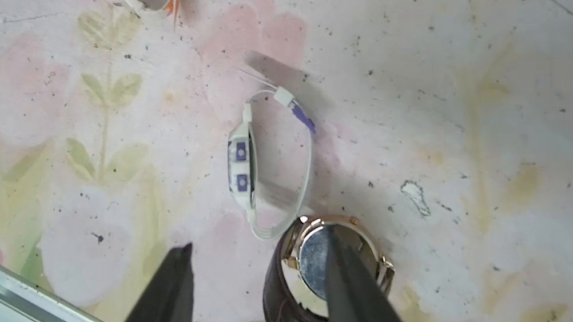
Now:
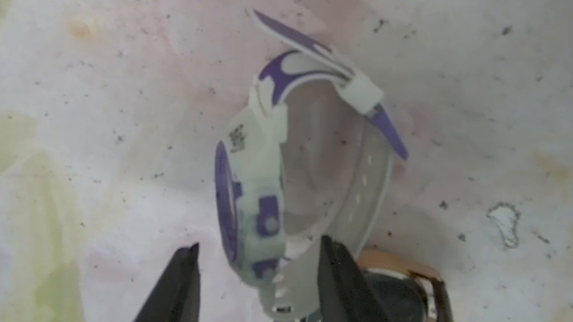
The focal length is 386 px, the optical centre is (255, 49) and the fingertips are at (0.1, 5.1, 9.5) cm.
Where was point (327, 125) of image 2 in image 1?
[291, 136]
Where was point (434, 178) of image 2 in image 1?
[359, 165]
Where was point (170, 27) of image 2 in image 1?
[208, 90]
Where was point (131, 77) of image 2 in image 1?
[191, 118]
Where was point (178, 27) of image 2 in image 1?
[211, 90]
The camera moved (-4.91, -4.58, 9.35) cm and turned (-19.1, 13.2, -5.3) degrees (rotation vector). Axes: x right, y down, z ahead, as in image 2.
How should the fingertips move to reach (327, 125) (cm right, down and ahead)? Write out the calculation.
Match in image 1: (291, 136)
Lens distortion: small
Corrected for the turn = (291, 136) rotated by (19.1, -13.2, 5.3) degrees = (199, 4)
Parallax in x = 199 − 327 = -128 px
Pixels from centre = 199 − 255 = -56 px
Depth = (focal length × move right − pixels from centre × move ahead) ÷ parallax = (386 × (-4.91) − (-56) × 9.35) ÷ (-128) = (-1895.26 − (-523.6)) ÷ (-128) = -1371.66 ÷ (-128) = 10.7 cm
Right of the camera = (x − centre x) × depth ÷ focal length = (327 − 255) × 10.7 ÷ 386 = 2.0 cm
Down from the camera = (y − centre y) × depth ÷ focal length = (125 − 49) × 10.7 ÷ 386 = 2.1 cm
From the fingertips = (right, down, depth) − fingertips = (2.0, 2.1, 10.7) − (0.1, 5.1, 9.5) = (1.9, -3.0, 1.2) cm
Between the fingers? no
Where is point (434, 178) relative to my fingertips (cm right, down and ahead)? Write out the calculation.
Match in image 1: (359, 165)
Lens distortion: small
Corrected for the turn = (359, 165) rotated by (19.1, -13.2, 5.3) degrees = (260, 36)
Parallax in x = 260 − 434 = -174 px
Pixels from centre = 260 − 255 = 5 px
Depth = (focal length × move right − pixels from centre × move ahead) ÷ parallax = (386 × (-4.91) − 5 × 9.35) ÷ (-174) = (-1895.26 − 46.75) ÷ (-174) = -1942.01 ÷ (-174) = 11.2 cm
Right of the camera ≈ 5.2 cm
Down from the camera ≈ 3.5 cm
From the fingertips = (right, down, depth) − fingertips = (5.2, 3.5, 11.2) − (0.1, 5.1, 9.5) = (5.1, -1.6, 1.7) cm
Between the fingers? no
